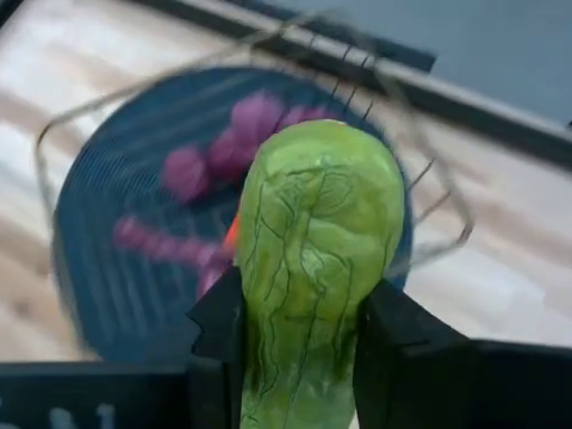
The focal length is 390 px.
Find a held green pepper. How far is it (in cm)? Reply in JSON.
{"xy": [318, 262], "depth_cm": 8.1}
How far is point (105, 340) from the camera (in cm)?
38.6
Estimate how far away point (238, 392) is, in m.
0.083
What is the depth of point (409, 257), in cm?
37.0
